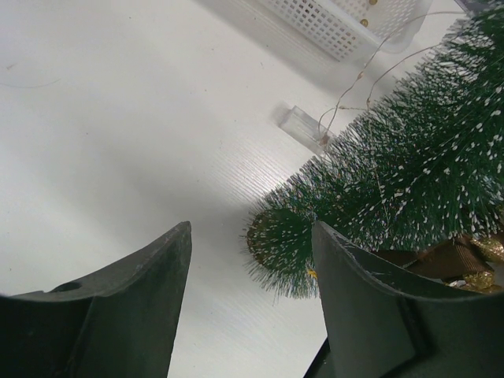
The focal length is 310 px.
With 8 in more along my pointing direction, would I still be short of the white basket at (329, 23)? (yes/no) yes
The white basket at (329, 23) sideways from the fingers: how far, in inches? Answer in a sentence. Measured left/right from the fingertips, the white basket at (329, 23) sits 4.2 in right.
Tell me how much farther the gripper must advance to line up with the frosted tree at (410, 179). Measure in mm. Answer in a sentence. In the pointing direction, the distance still to close between the jaws and the frosted tree at (410, 179) is 22 mm.
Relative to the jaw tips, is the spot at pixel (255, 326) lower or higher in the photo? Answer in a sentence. The spot at pixel (255, 326) is lower in the photo.
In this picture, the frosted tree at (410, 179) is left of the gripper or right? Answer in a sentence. In the photo, the frosted tree at (410, 179) is found to the right of the gripper.
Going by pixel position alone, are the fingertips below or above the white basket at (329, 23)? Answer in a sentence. The fingertips appear below the white basket at (329, 23) in the photo.
